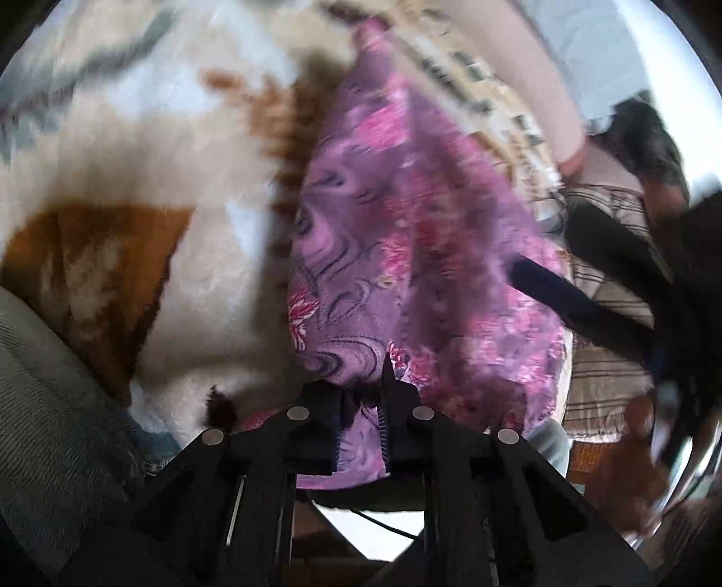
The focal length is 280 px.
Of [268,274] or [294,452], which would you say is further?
[268,274]

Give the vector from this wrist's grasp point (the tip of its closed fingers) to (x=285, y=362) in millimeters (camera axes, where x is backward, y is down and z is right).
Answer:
(-3, -2, -36)

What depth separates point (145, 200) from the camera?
90mm

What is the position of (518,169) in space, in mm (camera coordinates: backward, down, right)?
(-422, -239, 302)

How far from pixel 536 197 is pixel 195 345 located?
60.7cm

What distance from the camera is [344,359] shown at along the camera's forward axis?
0.333 ft

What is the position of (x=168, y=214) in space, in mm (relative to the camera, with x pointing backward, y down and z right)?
(-98, -36, -83)

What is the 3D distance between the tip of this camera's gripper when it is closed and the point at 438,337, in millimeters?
68

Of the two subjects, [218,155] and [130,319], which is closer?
[130,319]

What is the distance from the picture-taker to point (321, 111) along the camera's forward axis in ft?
0.509

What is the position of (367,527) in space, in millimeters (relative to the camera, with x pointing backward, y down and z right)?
(-411, 458, 20)

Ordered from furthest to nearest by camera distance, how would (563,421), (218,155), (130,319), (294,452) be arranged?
(563,421)
(218,155)
(130,319)
(294,452)

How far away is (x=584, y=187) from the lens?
2.013 feet

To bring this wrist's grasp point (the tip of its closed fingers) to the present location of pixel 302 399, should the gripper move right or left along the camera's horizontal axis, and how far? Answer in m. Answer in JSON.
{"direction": "left", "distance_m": 0.019}

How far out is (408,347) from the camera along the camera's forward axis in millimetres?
156

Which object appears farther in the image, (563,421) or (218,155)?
(563,421)

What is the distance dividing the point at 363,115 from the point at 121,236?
5.02 inches

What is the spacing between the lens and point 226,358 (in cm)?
11.9

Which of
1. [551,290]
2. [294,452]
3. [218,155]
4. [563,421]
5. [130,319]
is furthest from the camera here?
[563,421]

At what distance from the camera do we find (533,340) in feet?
0.846

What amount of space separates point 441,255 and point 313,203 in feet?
0.308

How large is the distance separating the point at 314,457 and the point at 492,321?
190 mm

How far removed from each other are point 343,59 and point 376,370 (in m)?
0.242

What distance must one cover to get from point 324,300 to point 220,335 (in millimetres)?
53

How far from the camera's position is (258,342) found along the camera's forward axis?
0.126 meters

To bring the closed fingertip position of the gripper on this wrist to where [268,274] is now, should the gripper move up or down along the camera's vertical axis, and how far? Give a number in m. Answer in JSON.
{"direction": "up", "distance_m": 0.045}

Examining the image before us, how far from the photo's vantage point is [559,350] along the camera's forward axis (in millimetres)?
298
